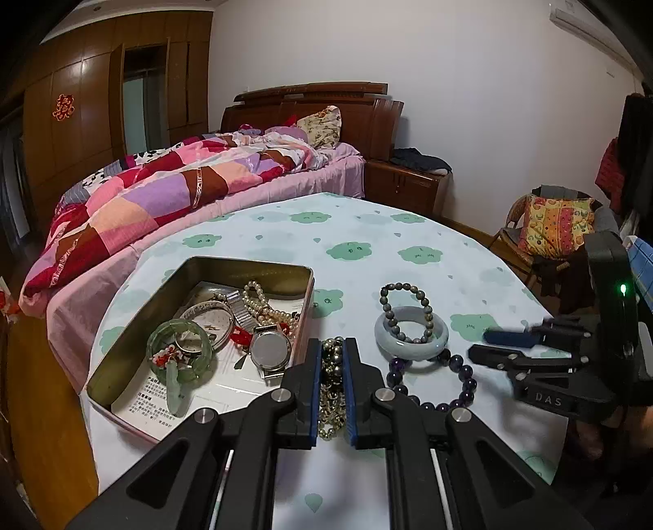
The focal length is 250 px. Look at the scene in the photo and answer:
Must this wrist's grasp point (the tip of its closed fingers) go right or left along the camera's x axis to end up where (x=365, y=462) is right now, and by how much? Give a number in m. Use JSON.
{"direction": "right", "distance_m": 0.025}

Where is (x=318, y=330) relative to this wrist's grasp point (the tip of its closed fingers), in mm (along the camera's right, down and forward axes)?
(-11, 13, 113)

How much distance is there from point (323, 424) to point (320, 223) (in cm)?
33.0

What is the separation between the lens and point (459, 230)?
175.2cm

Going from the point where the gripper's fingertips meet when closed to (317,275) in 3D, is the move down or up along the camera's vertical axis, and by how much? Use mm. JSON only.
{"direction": "up", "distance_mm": 41}

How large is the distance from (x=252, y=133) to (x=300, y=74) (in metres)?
0.786

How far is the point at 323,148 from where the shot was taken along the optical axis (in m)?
1.538

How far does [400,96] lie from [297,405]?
206.7 centimetres

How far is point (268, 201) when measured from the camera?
3.392 feet

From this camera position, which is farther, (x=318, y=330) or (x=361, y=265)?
(x=361, y=265)

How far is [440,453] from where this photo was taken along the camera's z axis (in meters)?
0.060

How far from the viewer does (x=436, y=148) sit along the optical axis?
1.547 metres

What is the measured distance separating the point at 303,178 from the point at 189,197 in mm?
608

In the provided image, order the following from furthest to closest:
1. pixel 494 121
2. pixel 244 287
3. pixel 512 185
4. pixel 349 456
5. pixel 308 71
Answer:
pixel 308 71 > pixel 512 185 > pixel 494 121 > pixel 244 287 > pixel 349 456

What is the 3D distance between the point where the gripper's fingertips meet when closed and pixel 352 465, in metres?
0.093

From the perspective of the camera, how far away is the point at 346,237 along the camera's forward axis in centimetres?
38.2

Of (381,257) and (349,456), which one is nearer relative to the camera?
(349,456)

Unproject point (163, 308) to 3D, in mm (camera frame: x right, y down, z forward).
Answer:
(-167, 28, 213)

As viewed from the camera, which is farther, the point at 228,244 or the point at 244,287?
the point at 228,244

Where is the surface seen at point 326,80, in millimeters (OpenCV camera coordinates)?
(-24, -1751, 1670)

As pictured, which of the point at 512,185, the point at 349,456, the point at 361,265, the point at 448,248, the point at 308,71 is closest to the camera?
the point at 349,456

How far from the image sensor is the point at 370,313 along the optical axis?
0.866 feet

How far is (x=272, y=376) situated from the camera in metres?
0.186

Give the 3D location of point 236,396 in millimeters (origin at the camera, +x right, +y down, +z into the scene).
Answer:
(-73, 91, 173)

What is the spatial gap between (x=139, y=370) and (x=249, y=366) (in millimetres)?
109

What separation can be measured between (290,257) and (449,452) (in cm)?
30.7

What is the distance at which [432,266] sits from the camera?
1.098 ft
